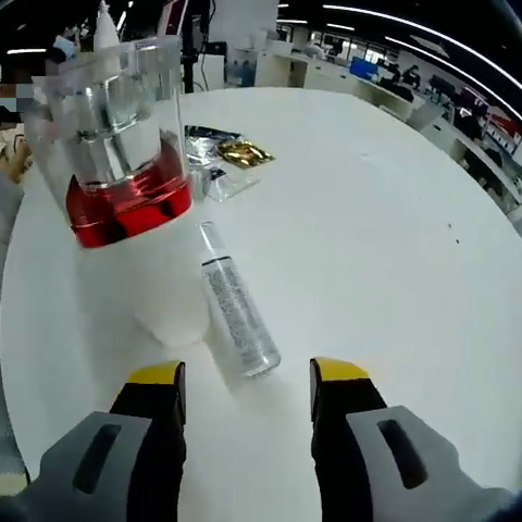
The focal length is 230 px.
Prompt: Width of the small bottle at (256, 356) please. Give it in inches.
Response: 1.0

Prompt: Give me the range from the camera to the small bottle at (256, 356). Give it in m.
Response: 0.129

